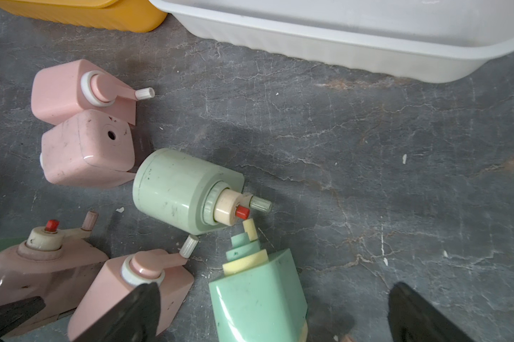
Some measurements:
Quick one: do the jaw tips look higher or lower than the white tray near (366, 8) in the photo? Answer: lower
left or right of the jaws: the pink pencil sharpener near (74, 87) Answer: left
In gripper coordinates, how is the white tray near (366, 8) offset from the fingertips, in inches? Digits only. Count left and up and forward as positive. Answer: -3.9, 4.3, 9.3
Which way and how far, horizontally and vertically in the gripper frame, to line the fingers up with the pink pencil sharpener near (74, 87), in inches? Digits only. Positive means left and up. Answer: 7.8, 1.7
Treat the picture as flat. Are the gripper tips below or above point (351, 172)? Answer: below
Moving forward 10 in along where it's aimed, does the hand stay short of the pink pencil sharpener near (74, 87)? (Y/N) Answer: N
